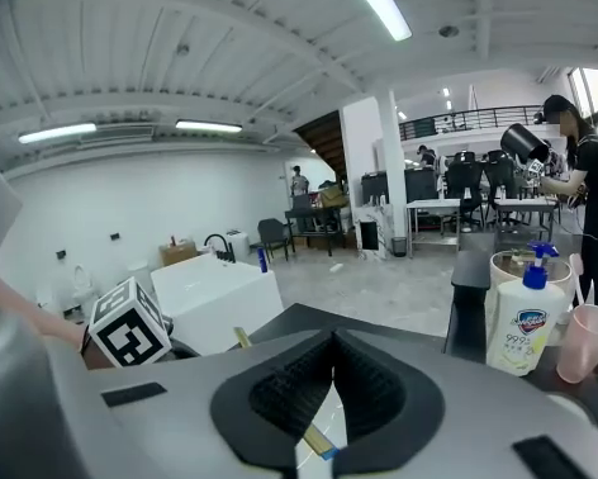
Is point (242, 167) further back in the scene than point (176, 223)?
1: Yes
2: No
1: Yes
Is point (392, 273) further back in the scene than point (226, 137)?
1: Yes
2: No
2: No
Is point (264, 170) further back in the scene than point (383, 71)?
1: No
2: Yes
2: Yes
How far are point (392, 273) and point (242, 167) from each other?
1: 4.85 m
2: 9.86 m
1: 4.85 m
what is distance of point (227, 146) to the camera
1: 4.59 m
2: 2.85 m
1: 4.59 m
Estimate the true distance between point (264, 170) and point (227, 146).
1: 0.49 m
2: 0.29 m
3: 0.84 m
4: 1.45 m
4: 1.45 m
